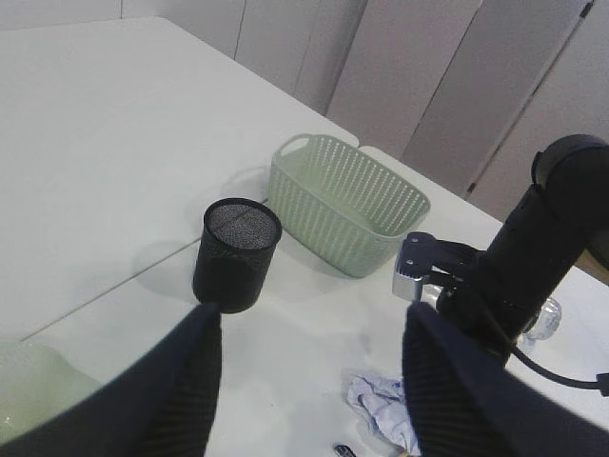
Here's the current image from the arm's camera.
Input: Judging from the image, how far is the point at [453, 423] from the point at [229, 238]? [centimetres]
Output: Close to 45.5 cm.
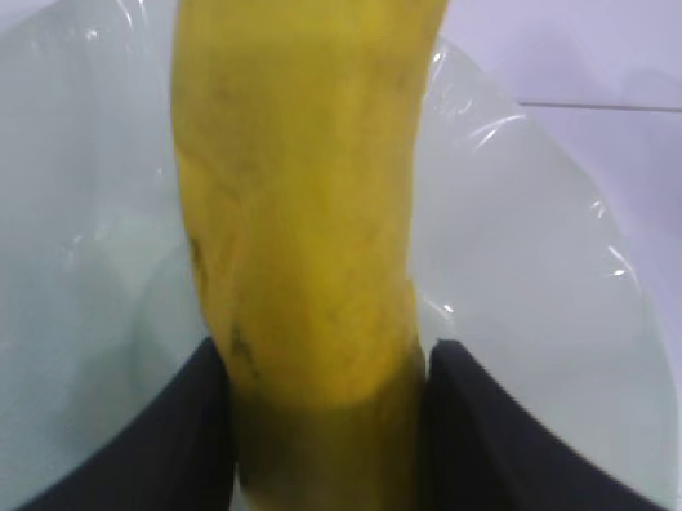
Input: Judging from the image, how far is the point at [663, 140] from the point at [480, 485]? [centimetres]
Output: Close to 32.8 cm.
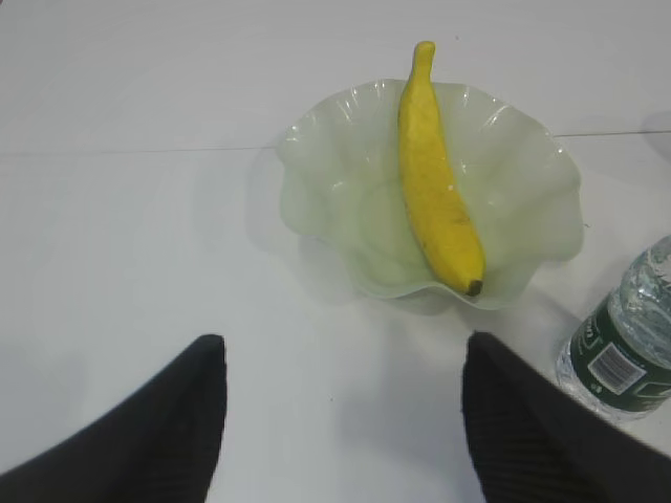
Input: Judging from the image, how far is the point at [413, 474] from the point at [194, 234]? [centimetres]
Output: Close to 22.7 cm.
